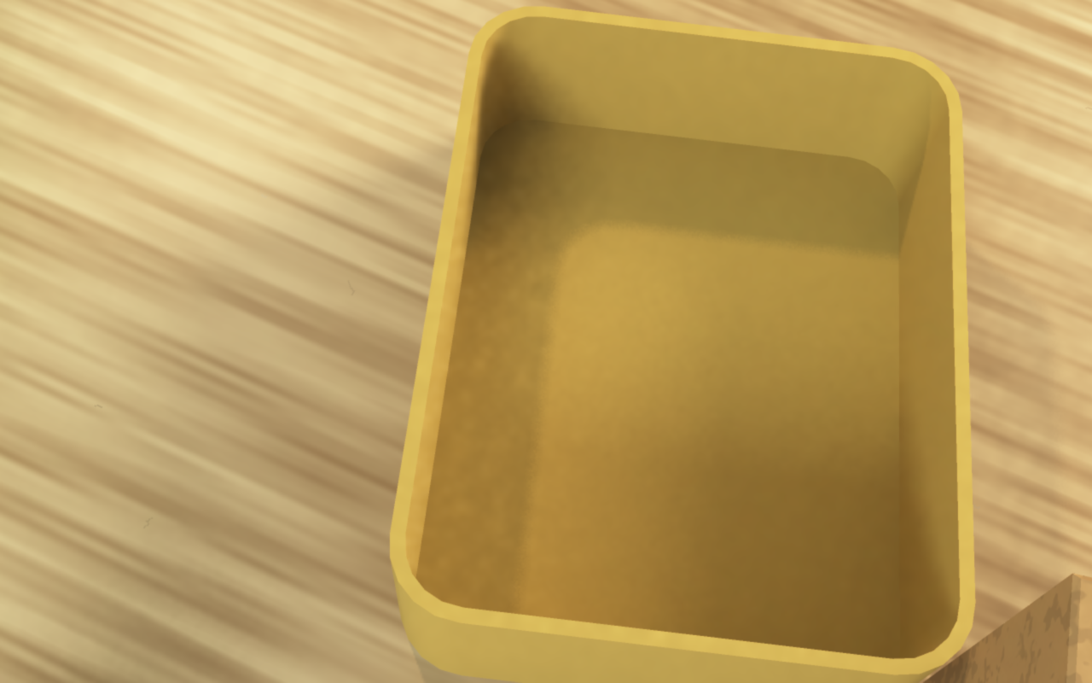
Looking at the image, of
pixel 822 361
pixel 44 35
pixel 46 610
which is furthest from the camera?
pixel 44 35

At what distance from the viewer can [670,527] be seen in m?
0.25

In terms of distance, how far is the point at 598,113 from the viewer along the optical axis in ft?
0.93

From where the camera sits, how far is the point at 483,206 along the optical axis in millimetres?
277

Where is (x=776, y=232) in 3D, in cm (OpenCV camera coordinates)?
(4.6, -2.2, 27.8)

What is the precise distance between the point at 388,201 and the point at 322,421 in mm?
49

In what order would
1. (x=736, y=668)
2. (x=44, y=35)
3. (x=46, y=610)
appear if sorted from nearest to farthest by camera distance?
(x=736, y=668) < (x=46, y=610) < (x=44, y=35)

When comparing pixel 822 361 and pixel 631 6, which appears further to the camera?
pixel 631 6

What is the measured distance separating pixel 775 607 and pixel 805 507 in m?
0.02

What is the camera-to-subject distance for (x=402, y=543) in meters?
0.21

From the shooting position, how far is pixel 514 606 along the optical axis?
243 mm

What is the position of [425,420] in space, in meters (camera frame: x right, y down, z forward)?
(-0.019, 0.013, 0.225)

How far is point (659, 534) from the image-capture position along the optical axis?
250 millimetres

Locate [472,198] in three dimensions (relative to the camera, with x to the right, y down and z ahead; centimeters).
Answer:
(-1.4, -2.8, 27.3)

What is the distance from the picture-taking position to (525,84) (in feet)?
0.90

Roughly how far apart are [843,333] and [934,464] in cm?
4.1

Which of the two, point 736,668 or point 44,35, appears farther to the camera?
point 44,35

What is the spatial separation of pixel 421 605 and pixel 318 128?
0.12 metres

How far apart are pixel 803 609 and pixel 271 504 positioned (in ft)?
0.32

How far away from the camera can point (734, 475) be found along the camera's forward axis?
0.837 ft

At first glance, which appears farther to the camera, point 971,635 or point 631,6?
point 631,6

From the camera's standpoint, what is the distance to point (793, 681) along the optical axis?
0.22 metres

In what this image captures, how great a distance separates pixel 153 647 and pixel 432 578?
4.9cm
